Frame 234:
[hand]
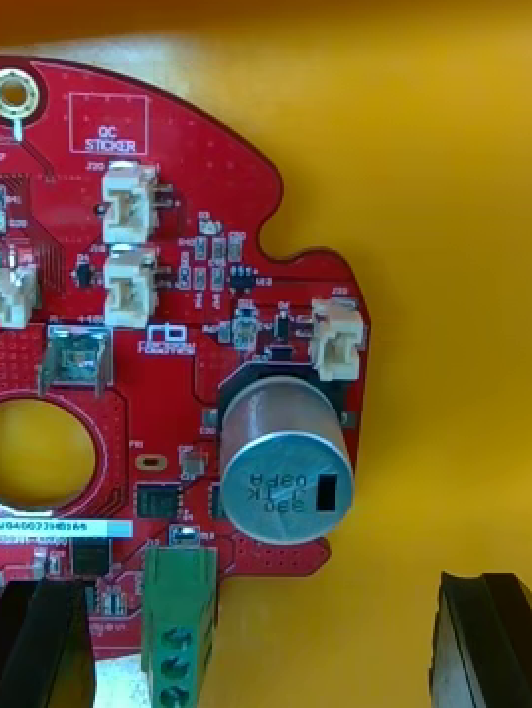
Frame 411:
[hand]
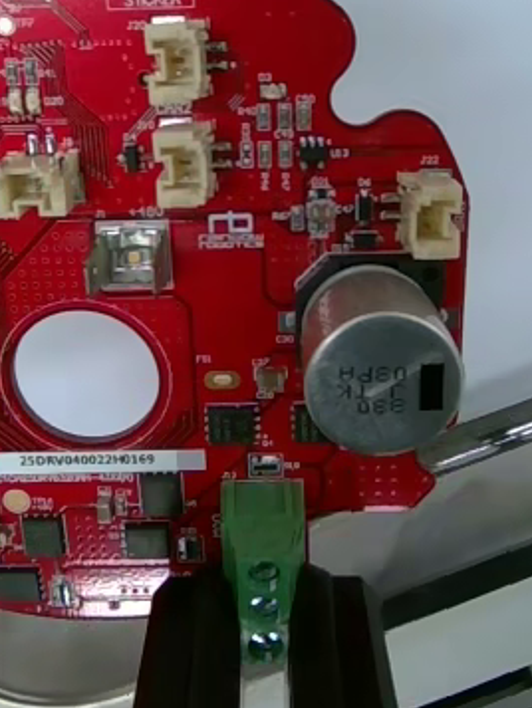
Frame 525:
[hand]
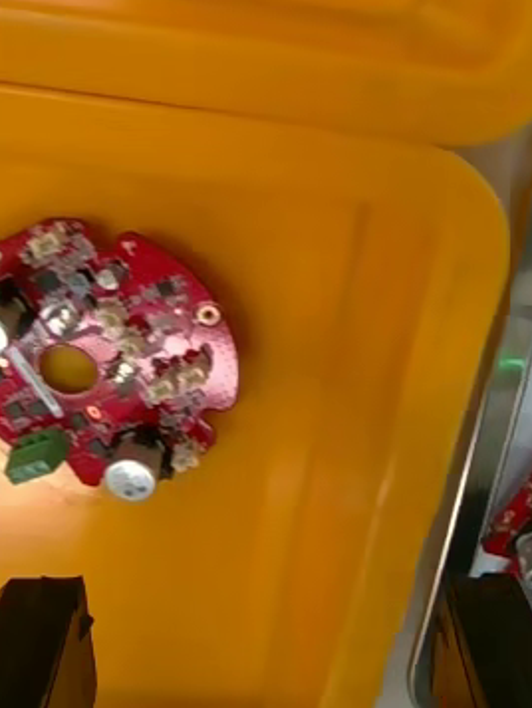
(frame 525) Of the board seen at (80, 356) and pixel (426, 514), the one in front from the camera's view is pixel (426, 514).
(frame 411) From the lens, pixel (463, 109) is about 15.7 centimetres away.
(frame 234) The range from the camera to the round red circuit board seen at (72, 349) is 10.6 centimetres.
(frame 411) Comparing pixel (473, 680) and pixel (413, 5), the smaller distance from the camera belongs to pixel (413, 5).
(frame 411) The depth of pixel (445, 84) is 15.4 centimetres.
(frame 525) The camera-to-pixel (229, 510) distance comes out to 28.4 centimetres.
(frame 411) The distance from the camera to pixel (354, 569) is 18.1 centimetres.
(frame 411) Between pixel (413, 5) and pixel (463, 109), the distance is 2.5 centimetres.
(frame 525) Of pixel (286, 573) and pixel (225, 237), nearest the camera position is pixel (225, 237).
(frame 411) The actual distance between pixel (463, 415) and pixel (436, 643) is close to 7.7 centimetres.
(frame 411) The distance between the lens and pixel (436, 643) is 23.5 centimetres.
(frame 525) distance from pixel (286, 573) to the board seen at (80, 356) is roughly 11.5 centimetres
